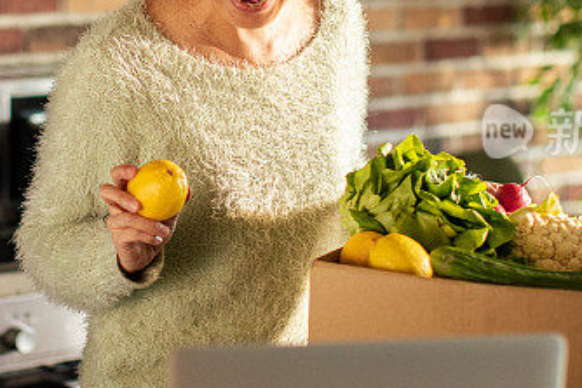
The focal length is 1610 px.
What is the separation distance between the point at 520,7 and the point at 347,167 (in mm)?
2720

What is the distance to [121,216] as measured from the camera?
1713 millimetres

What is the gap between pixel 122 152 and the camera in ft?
6.18

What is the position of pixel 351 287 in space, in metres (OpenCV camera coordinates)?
(0.06, 0.09, 1.60)

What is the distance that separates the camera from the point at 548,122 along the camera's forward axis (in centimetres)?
479

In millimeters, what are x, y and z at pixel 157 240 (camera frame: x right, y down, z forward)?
(-143, 51, 1727)

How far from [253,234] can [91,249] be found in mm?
213

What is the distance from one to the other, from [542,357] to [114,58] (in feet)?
2.79

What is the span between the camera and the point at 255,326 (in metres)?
1.96

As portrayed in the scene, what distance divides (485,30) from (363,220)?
9.81 ft

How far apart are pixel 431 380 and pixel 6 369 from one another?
1.84 metres

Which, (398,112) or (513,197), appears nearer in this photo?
(513,197)

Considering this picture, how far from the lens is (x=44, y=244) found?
189 cm

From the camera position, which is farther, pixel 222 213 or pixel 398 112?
pixel 398 112

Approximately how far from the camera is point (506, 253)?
64.1 inches

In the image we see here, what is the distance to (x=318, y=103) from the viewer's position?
2038 millimetres

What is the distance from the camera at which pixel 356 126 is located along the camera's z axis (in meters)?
2.13

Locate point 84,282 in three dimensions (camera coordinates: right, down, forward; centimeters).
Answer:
(-24, 10, 186)

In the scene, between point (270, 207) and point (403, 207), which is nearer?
point (403, 207)

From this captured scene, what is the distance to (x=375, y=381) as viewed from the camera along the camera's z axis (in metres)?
1.17

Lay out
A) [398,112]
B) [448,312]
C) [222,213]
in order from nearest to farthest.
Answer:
[448,312], [222,213], [398,112]

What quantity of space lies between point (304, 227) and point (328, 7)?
320 millimetres

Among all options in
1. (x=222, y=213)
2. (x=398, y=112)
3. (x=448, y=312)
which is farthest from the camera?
(x=398, y=112)
